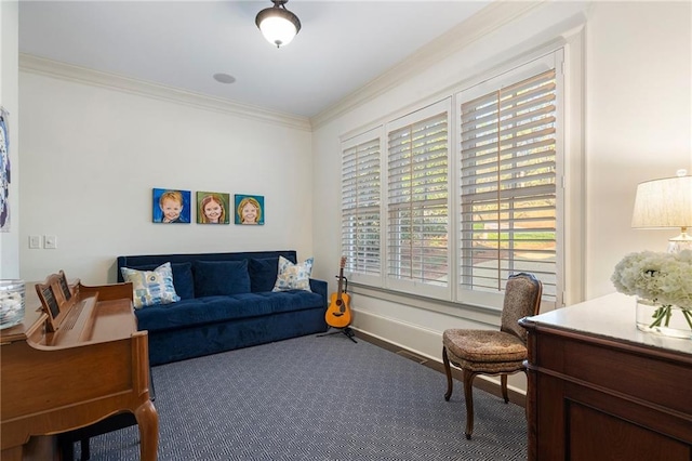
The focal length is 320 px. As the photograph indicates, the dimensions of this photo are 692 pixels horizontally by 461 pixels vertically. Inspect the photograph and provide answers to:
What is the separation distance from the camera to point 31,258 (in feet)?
10.3

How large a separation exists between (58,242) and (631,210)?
4750 mm

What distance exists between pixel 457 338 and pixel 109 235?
12.0ft

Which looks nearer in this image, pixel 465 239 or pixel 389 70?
pixel 465 239

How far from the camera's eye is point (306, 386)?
2521 millimetres

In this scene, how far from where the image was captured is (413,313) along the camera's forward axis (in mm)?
3271

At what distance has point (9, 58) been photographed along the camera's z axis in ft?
6.82

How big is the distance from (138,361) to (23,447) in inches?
15.0

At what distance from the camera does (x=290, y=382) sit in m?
2.60

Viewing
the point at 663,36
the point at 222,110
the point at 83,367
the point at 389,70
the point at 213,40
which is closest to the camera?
the point at 83,367

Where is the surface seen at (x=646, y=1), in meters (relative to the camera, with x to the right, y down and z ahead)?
(1.68, -1.28, 1.82)

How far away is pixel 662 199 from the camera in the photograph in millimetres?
1416

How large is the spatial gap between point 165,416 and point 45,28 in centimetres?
326

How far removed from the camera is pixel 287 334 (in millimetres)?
3676

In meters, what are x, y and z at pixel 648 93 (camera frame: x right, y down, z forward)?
(1.68, -0.76, 1.81)

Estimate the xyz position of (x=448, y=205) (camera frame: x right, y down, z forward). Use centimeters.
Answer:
(91, -23, 288)

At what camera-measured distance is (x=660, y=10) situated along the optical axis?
5.79ft

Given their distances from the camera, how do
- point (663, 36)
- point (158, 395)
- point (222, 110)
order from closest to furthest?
point (663, 36) < point (158, 395) < point (222, 110)

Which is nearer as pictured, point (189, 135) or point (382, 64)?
point (382, 64)

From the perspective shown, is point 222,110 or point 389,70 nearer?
point 389,70

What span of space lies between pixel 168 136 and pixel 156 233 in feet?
3.78

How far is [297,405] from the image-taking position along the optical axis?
225cm

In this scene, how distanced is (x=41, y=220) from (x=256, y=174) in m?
2.29
